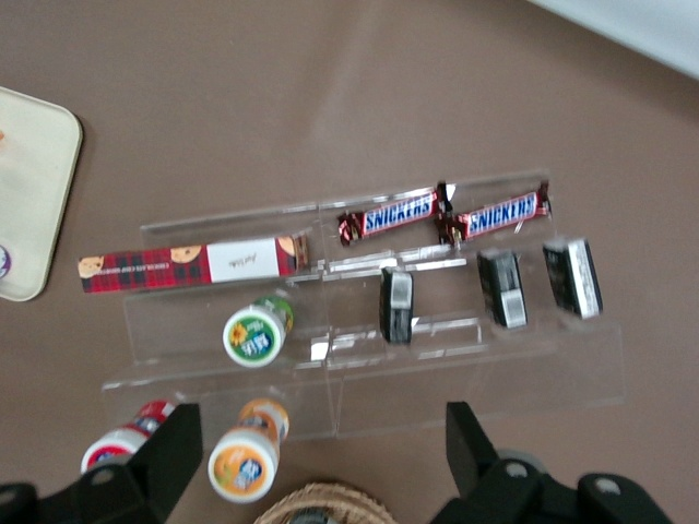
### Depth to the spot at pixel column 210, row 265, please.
roughly 17.6in

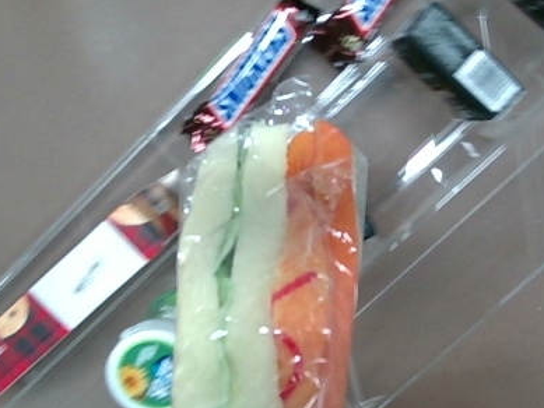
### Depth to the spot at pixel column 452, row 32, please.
roughly 11.8in

